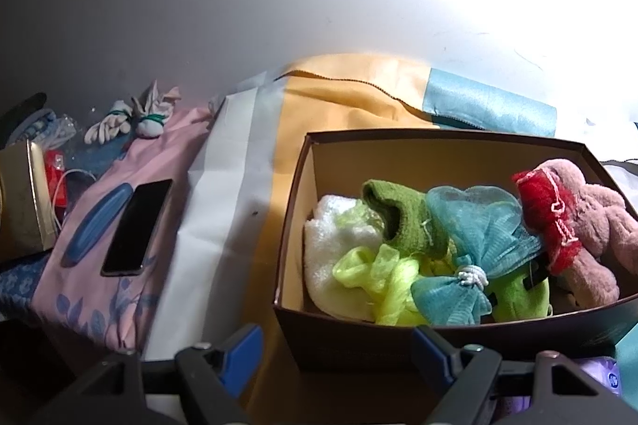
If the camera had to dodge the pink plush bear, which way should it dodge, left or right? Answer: Left.
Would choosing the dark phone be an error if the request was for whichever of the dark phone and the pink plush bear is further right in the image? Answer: Yes.
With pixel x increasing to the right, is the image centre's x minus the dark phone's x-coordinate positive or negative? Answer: Positive.
